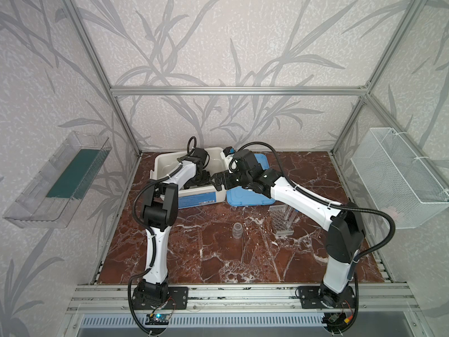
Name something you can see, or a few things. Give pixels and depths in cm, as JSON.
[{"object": "small glass jar", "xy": [237, 230], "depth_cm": 84.8}, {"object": "clear test tube rack", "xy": [283, 217], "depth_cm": 93.8}]
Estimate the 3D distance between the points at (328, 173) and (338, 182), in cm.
7.0
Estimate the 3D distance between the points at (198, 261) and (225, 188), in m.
0.343
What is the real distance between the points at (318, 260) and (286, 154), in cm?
60.4
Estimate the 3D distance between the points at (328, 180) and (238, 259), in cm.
63.6
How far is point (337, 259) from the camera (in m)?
0.512
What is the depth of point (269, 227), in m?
0.938
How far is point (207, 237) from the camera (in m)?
0.903
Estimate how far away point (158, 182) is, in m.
0.614
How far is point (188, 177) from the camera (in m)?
0.732
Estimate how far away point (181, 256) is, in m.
0.851
